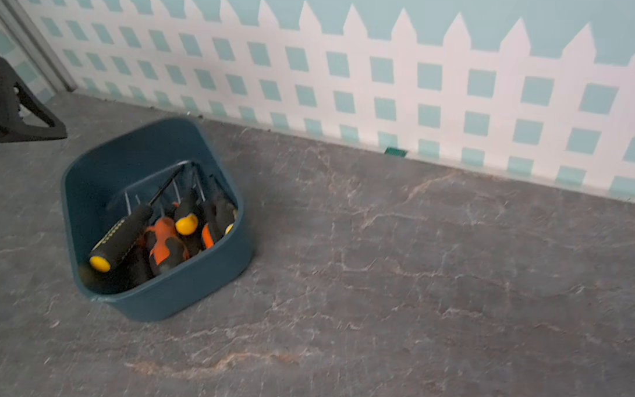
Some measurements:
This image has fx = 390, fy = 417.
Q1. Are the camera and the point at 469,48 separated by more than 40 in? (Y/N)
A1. N

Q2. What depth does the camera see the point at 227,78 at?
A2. approximately 0.625 m

